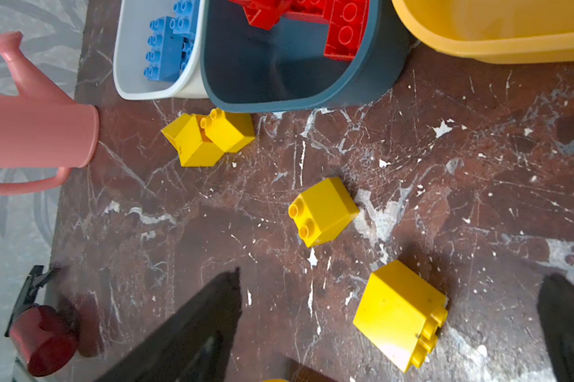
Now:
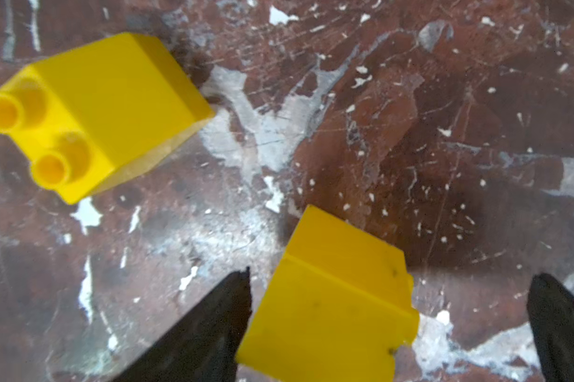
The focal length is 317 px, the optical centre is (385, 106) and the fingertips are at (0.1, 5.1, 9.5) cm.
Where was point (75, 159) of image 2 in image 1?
[310, 228]
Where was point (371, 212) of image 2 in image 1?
[431, 268]
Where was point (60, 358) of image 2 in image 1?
[300, 334]
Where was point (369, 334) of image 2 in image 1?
[406, 323]
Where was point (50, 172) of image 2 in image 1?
[303, 233]
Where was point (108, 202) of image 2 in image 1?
[319, 254]
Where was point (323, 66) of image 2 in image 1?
[402, 186]
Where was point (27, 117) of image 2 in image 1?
[298, 212]
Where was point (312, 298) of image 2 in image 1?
[382, 297]
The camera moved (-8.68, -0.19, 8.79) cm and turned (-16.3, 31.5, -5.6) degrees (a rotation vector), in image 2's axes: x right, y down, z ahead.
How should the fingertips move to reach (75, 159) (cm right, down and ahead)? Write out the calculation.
Same point in image 1: (310, 228)
Lens distortion: small, but non-square pixels can throw off triangulation
Depth ~ 8.0 cm
Right of the camera = (x - centre x) * depth / focal length = (75 - 385) * 8.0 / 317 = -7.8 cm
Down from the camera = (y - centre y) * depth / focal length = (159 - 106) * 8.0 / 317 = 1.3 cm
From the fingertips = (right, down, depth) - fingertips = (-7.8, 1.3, 8.0) - (0.1, 5.1, 9.5) = (-7.9, -3.8, -1.5) cm
Is that point where the fingertips would close? no
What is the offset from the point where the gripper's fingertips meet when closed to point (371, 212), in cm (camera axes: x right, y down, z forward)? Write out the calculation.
Same point in image 1: (431, 268)
Lens distortion: small
With the camera's turn undone = (431, 268) rotated by (16.3, -31.5, 5.6) degrees = (240, 168)
Parallax in x = 240 - 371 = -131 px
Pixels from centre = 240 - 385 = -145 px
Depth = (focal length * move right - pixels from centre * move ahead) / parallax = (317 * (-8.68) - (-145) * 8.79) / (-131) = (-2751.56 - (-1274.55)) / (-131) = -1477.01 / (-131) = 11.3 cm
Right of the camera ~ -0.5 cm
Down from the camera ~ 3.5 cm
From the fingertips = (right, down, depth) - fingertips = (-0.5, 3.5, 11.3) - (0.1, 5.1, 9.5) = (-0.6, -1.6, 1.8) cm
Is that point where the fingertips would close? no
